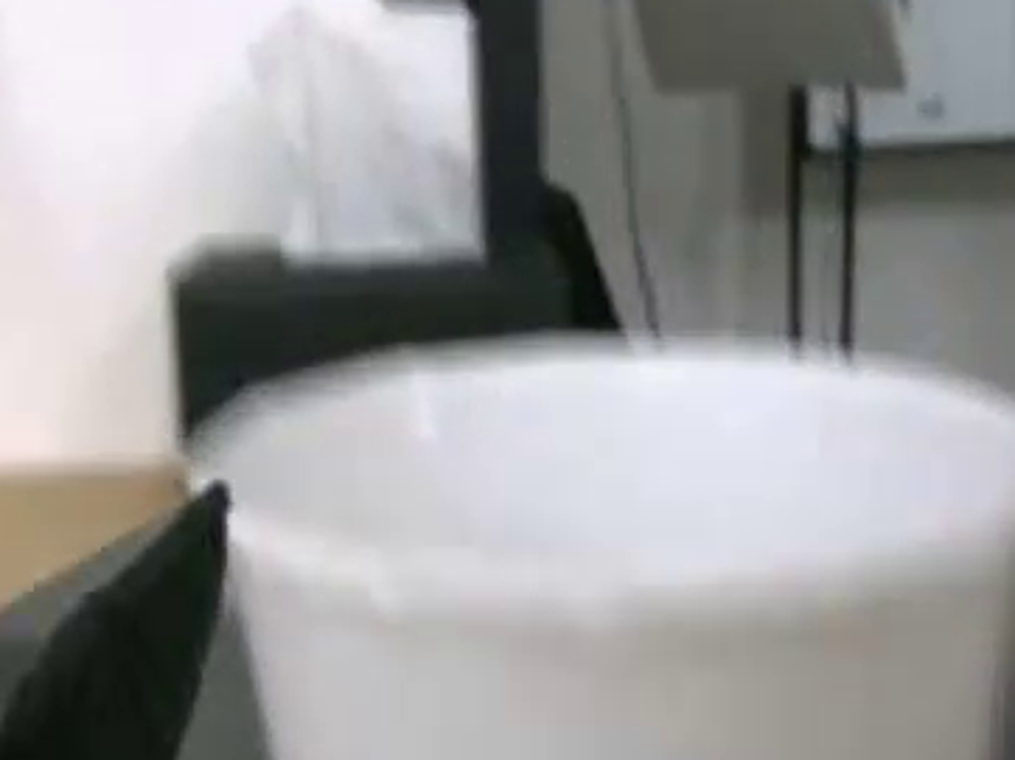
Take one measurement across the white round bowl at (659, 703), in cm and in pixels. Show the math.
Real span ≈ 18.2 cm
Opposite edges: (262, 703), (1002, 703)
Apparent span = 1002 − 262 = 740 px
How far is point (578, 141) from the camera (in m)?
3.04
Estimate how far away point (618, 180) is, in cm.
312.0
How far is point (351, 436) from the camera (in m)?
0.44
